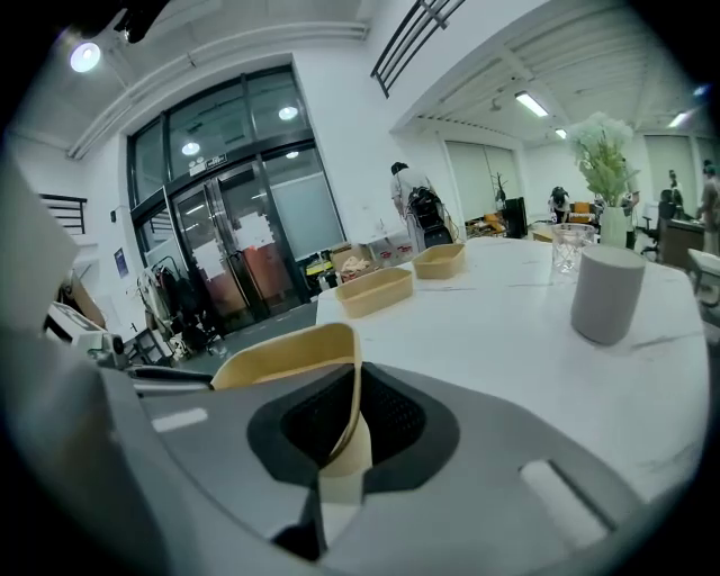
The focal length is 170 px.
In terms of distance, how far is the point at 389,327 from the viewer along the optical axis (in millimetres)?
274

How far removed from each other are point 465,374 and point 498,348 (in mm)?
57

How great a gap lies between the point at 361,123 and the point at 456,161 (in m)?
2.222

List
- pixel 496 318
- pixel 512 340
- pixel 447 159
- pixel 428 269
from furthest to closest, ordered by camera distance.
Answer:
pixel 447 159, pixel 428 269, pixel 496 318, pixel 512 340

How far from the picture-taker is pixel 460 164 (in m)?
3.038

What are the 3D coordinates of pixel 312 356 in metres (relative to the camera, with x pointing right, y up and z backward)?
(-0.046, -0.073, -0.152)

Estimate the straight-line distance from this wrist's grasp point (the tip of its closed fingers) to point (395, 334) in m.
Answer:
0.161

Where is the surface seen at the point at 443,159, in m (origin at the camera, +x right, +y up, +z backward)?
(1.633, 2.363, -2.734)

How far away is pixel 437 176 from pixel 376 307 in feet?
11.249

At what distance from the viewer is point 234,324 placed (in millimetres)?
2462

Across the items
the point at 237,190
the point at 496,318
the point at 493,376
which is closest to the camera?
the point at 493,376

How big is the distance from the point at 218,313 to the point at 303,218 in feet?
7.011

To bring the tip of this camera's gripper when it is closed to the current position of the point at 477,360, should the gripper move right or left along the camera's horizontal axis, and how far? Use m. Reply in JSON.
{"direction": "right", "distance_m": 0.139}

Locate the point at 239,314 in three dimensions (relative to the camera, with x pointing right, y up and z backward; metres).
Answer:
(-2.027, -0.583, -2.465)

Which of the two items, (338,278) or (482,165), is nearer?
(338,278)

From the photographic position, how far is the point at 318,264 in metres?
2.534

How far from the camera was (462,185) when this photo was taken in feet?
10.277

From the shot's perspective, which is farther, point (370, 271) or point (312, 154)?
point (312, 154)

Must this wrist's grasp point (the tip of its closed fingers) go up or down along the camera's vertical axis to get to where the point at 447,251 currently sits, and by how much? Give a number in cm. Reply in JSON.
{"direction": "up", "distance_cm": 14.0}

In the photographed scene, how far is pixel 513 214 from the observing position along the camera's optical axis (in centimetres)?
334.1

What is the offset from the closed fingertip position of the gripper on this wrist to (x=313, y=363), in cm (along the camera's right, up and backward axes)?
(-3.9, -2.9, -4.7)

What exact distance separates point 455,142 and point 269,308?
200.27 inches

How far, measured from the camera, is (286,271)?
2.596 meters

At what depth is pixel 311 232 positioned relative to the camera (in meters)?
2.643

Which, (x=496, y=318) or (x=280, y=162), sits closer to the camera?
(x=496, y=318)

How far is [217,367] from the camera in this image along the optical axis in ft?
5.199

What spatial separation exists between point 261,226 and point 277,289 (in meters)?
1.029
